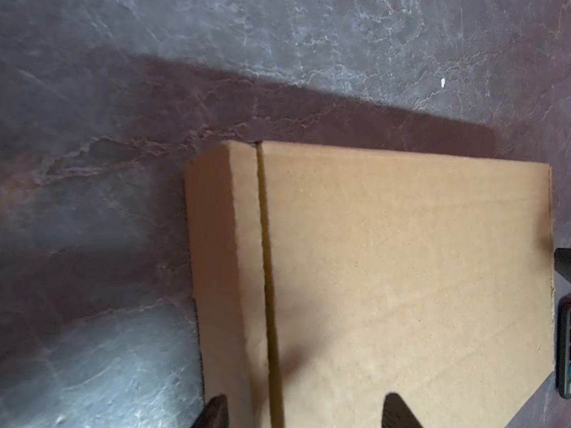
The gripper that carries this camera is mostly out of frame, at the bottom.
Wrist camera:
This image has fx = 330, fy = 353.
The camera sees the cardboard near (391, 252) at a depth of one hundred thirty-five millimetres.
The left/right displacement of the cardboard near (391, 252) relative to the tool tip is thirty-seven millimetres to the right.
